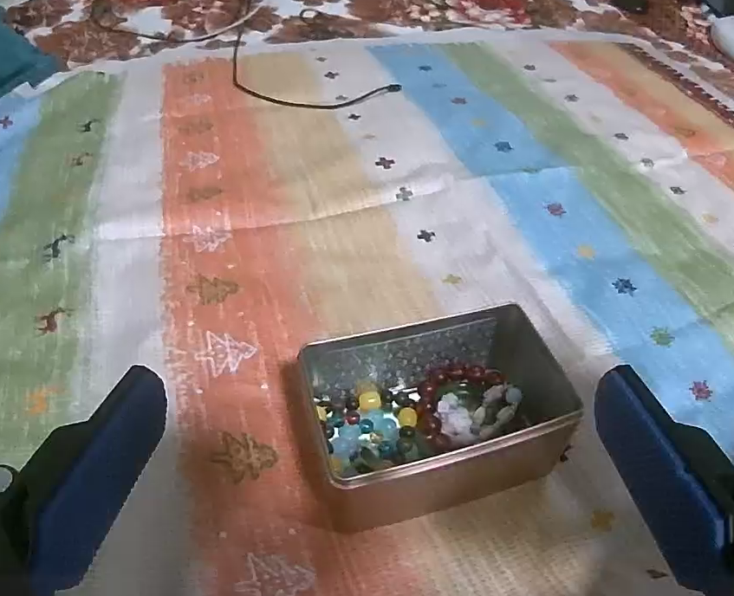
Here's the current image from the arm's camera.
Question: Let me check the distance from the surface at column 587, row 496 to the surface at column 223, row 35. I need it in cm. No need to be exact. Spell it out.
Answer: eighty-three centimetres

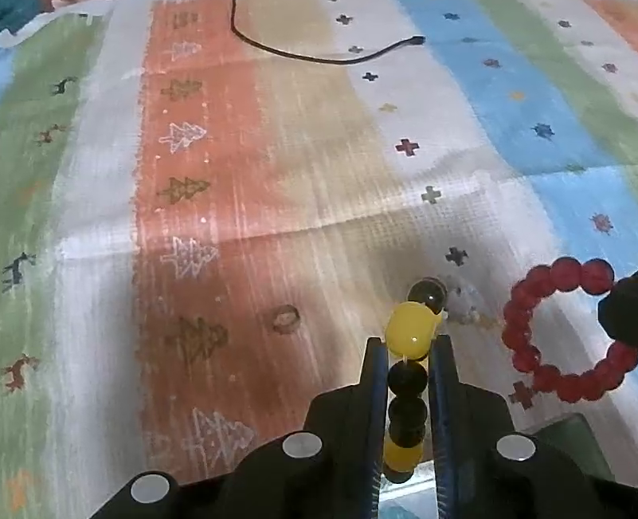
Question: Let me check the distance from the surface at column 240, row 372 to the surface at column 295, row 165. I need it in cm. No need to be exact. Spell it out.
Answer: eighteen centimetres

